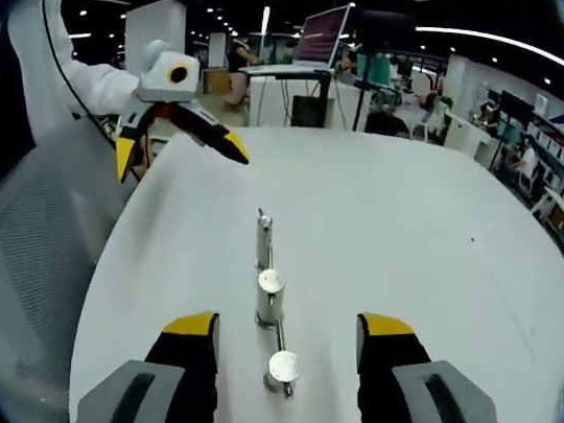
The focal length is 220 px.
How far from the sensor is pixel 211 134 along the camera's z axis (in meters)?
0.263

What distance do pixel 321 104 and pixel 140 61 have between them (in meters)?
0.767

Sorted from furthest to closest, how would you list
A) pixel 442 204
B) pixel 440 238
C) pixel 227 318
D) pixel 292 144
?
pixel 292 144
pixel 442 204
pixel 440 238
pixel 227 318

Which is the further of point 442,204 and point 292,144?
point 292,144

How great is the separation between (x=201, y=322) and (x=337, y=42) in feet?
2.364

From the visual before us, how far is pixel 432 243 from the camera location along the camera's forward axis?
277 millimetres

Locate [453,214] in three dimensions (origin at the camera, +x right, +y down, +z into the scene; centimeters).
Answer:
(34.4, 0.4, 34.3)

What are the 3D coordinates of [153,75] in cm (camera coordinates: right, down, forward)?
(-15.0, -16.1, 18.9)

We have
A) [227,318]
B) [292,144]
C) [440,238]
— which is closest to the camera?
[227,318]

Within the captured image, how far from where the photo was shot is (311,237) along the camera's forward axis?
27.4cm

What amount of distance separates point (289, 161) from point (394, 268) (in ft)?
0.941

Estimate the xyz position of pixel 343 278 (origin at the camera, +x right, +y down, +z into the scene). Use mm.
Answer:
(67, 73, 228)

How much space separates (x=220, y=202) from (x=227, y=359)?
0.221m

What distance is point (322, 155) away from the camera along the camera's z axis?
473 millimetres

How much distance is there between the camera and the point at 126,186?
323mm

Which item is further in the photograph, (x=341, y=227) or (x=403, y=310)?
(x=341, y=227)

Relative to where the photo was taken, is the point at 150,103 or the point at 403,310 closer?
the point at 403,310

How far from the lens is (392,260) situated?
0.250 m

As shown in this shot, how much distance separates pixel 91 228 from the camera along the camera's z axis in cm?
22.6

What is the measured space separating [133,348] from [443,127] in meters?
4.037

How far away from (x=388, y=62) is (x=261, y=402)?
2035 millimetres

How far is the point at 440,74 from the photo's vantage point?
3.659 meters

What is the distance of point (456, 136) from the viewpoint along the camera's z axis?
245.5cm
